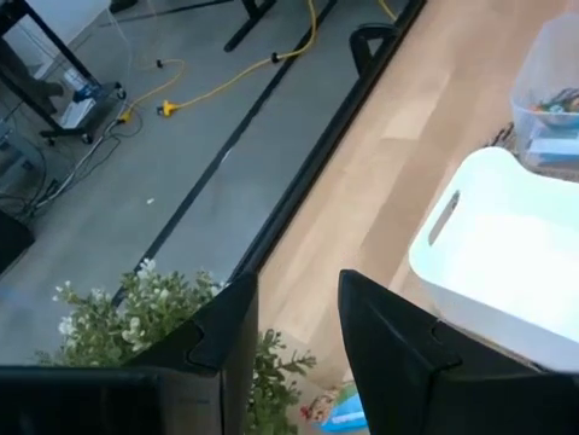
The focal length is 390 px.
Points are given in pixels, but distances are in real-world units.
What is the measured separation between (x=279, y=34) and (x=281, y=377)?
10.096 ft

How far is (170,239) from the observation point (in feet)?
6.67

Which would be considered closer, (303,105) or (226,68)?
(303,105)

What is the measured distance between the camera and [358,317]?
88 millimetres

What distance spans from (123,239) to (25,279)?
763mm

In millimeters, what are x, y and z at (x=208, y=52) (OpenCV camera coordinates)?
(-687, -1382, 3231)

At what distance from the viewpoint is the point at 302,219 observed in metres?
0.50

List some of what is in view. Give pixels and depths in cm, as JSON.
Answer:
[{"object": "white tray", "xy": [520, 261], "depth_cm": 36.2}]

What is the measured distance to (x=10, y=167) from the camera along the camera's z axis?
314.2cm

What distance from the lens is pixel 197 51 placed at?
332.9cm

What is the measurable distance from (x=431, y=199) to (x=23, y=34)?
4.00m

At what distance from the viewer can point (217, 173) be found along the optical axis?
2215mm

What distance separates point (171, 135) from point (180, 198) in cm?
67.1

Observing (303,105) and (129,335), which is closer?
(129,335)

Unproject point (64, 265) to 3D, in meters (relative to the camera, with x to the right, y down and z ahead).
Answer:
(-1.367, 0.289, 2.249)

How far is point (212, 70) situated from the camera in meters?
3.01

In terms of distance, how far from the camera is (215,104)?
268.4 centimetres

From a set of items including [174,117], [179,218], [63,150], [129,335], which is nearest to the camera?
[129,335]
